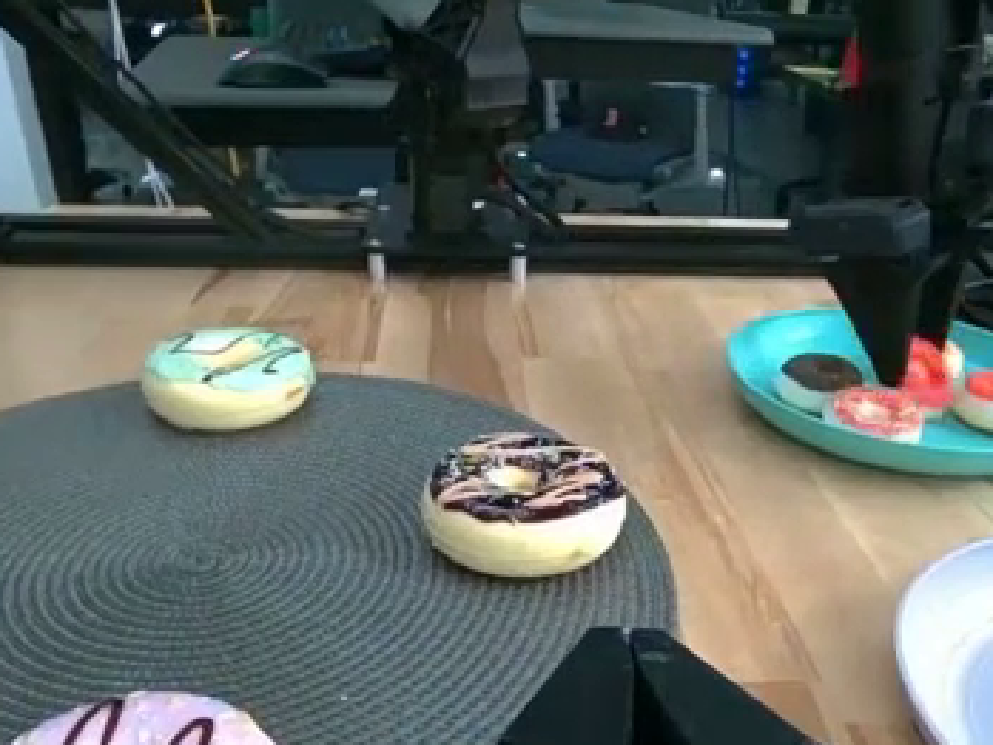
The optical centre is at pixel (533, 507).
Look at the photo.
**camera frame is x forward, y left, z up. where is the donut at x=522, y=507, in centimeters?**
(36.6, 1.1, 0.1)

